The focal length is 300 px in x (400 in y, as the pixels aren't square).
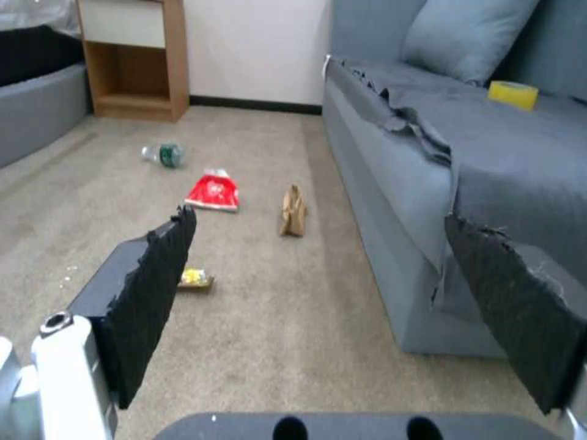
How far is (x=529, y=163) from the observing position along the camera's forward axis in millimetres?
459

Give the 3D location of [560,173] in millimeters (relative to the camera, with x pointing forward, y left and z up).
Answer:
(445, -400, 54)

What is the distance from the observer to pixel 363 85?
0.906 meters

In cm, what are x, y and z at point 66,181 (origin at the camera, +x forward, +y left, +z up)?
(100.3, 77.4, 10.2)

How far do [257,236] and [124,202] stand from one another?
443mm

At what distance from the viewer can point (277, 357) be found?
57.6cm

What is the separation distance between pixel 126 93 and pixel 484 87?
1705 mm

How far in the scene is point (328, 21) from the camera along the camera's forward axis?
171.5 cm

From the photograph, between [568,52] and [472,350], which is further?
[568,52]

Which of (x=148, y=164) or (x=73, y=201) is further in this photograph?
(x=148, y=164)

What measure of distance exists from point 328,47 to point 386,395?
5.069 ft

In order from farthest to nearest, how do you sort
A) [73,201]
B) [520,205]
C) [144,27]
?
[144,27] > [73,201] > [520,205]

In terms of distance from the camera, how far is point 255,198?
3.388 feet

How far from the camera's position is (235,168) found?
47.10 inches

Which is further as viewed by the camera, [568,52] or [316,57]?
[316,57]

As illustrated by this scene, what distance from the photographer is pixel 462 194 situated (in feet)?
1.384

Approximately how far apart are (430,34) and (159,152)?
1.183 metres

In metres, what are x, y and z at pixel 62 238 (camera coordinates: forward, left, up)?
(0.780, 0.611, -0.035)

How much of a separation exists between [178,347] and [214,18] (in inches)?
60.99

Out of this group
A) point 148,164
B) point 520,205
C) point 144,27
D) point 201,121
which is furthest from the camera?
point 201,121

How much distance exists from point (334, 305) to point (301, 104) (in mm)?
1369

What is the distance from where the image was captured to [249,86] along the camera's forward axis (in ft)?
5.959

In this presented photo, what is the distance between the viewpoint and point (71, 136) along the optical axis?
129.0cm
